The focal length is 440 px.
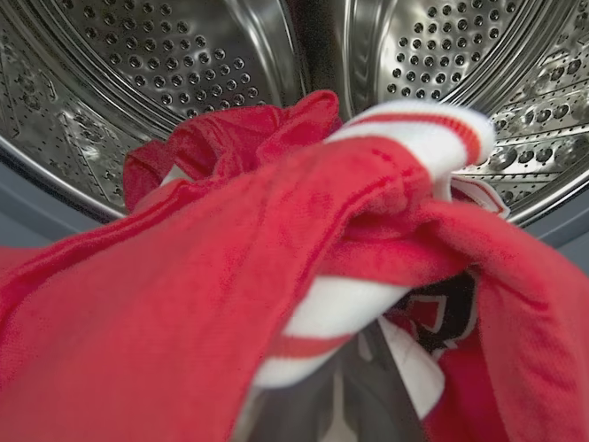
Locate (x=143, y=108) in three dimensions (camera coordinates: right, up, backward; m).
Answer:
(-0.156, 0.117, -0.471)

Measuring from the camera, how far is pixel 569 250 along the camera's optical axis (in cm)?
17.3

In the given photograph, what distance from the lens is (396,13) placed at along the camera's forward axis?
16.13 inches

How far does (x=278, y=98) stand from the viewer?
18.22 inches

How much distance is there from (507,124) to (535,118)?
0.03m

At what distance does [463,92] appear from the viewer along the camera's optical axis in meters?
0.45

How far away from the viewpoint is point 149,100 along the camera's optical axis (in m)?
0.47

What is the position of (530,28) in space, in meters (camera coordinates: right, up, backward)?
(0.236, 0.195, -0.412)

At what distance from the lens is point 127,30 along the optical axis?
1.424 ft

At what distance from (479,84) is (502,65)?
0.03m

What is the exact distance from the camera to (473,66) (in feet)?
1.45

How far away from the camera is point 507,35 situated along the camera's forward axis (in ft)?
1.37

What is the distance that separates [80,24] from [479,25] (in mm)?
385

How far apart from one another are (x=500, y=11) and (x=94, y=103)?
1.330ft

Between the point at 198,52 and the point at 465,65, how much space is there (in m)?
0.27

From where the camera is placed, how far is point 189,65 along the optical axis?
1.487 feet

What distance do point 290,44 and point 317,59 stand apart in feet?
0.10

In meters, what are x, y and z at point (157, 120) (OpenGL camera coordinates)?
(-0.144, 0.106, -0.479)
